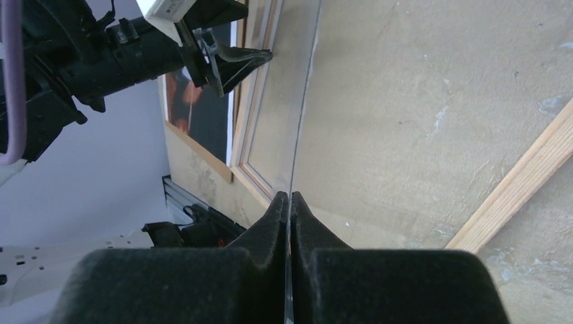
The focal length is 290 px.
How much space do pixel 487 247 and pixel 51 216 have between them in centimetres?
82.3

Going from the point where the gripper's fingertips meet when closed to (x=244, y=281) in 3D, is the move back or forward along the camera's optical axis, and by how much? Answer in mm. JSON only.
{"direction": "back", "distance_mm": 114}

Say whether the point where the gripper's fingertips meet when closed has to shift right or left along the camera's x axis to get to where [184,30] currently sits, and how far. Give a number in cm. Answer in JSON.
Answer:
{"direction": "left", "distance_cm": 9.3}

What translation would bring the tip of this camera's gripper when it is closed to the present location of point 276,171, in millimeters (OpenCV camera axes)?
(-22, -8, 283)

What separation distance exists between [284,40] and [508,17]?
0.23m

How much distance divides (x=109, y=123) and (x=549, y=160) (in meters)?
0.79

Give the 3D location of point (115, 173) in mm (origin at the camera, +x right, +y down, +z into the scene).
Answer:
(-441, 17, 730)

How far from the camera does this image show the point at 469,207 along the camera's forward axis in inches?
9.63

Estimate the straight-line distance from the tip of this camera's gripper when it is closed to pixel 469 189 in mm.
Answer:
175

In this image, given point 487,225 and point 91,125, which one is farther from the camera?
point 91,125

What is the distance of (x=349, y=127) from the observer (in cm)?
31.7

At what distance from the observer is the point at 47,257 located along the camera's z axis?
1.306 ft

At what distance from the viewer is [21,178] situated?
0.61 meters

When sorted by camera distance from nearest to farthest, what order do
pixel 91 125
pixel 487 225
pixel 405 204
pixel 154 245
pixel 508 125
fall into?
1. pixel 508 125
2. pixel 487 225
3. pixel 405 204
4. pixel 154 245
5. pixel 91 125

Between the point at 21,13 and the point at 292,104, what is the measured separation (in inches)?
10.26

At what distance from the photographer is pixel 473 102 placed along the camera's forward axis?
0.740 feet

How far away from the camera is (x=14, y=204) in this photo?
0.61 meters

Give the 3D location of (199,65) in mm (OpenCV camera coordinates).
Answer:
(-96, -105, 304)

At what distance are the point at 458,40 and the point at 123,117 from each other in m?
0.73

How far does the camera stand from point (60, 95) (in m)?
0.26

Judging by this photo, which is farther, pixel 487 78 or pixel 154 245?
pixel 154 245

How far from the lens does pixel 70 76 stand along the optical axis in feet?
0.86

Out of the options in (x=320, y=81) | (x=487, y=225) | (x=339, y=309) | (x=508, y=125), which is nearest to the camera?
(x=339, y=309)

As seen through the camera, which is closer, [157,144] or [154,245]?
[154,245]

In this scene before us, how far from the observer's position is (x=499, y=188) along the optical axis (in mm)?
225

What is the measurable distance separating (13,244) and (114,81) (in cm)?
60.2

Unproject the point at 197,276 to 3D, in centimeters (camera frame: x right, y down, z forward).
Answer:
(-1.0, 1.2, 3.2)
